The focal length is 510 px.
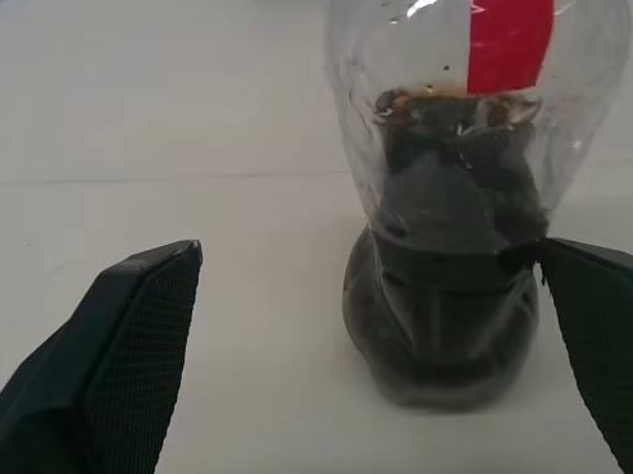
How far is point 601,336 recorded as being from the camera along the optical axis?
0.257 ft

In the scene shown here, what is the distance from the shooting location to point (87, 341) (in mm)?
64

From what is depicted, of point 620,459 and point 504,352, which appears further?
point 504,352

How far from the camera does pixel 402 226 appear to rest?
0.098 meters

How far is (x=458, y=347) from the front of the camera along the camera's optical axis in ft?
0.367

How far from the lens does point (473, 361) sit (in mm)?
112

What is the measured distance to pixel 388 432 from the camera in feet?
0.418

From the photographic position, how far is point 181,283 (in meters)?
0.089

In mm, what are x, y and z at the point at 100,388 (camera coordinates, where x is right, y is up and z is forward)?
(-26, -18, 62)

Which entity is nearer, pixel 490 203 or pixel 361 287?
pixel 490 203

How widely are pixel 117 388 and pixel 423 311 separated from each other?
6.5cm

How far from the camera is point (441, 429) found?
0.126m

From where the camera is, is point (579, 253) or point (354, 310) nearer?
point (579, 253)

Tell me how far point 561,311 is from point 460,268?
0.020 m

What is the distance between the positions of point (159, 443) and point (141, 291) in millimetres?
24

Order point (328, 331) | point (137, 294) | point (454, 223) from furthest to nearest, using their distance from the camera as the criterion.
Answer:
point (328, 331) > point (454, 223) > point (137, 294)

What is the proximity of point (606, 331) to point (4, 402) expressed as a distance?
0.273ft

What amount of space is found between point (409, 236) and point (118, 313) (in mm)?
55

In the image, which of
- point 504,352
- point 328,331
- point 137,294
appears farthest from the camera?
point 328,331

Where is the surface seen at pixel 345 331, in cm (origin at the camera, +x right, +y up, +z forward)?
(0.9, -2.8, 15.3)

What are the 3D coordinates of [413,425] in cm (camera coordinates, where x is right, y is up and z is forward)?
(2.5, -4.8, 12.9)

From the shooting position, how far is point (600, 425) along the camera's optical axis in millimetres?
79
